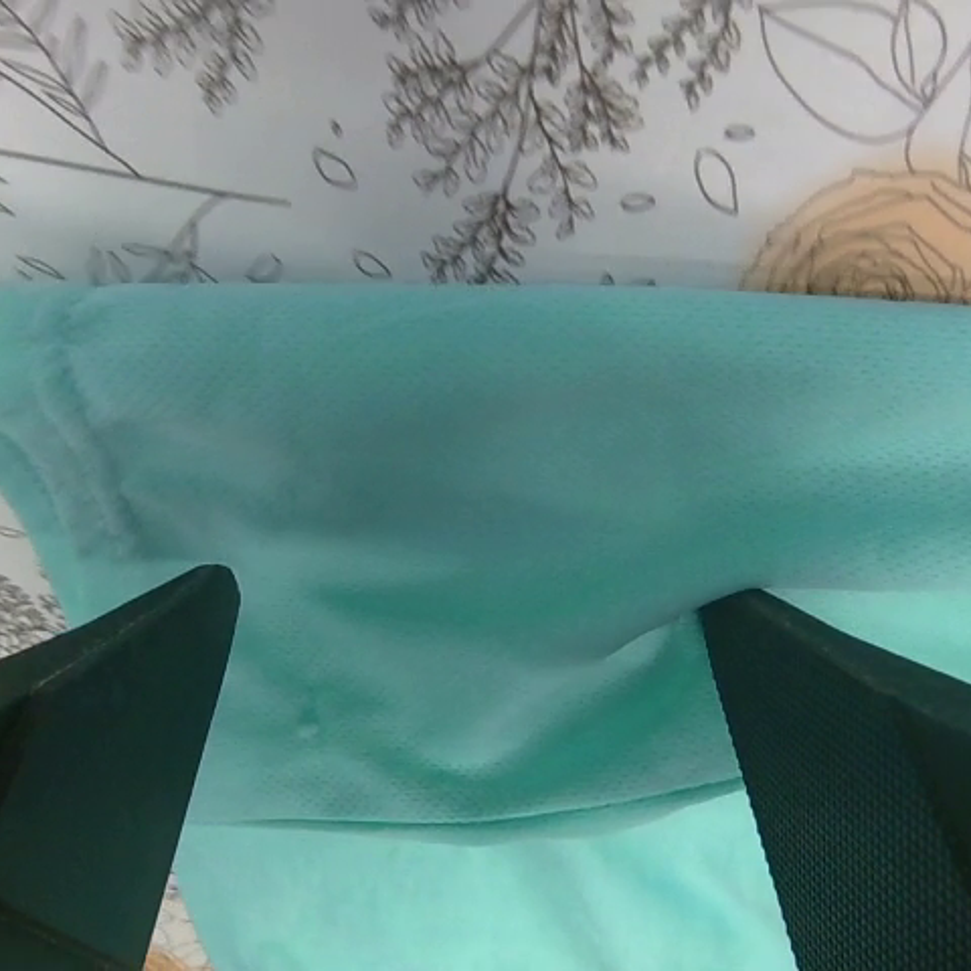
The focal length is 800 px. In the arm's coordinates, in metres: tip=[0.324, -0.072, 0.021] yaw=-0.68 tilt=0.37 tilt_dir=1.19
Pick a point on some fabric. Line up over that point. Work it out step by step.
Fabric: pixel (474, 496)
Going straight down, the gripper lands at: (462, 588)
Error right in the picture ≈ 0.003 m
Error up in the picture ≈ 0.022 m
Picture right, in the arm's axes = (cos(yaw), sin(yaw)) = (cos(-0.68), sin(-0.68)) = (0.778, -0.629)
Picture up, in the arm's axes = (-sin(yaw), cos(yaw)) = (0.629, 0.778)
Move = error right * picture right + error up * picture up = 0.003 * (0.778, -0.629) + 0.022 * (0.629, 0.778) = (0.016, 0.015) m
Target = tip + move = (0.324, -0.072) + (0.016, 0.015) = (0.340, -0.057) m
Distance to move = sqrt(0.016^2 + 0.015^2) = 0.022 m
Lined up before moving (within 0.02 m)? 0.022 >= 0.02, so no
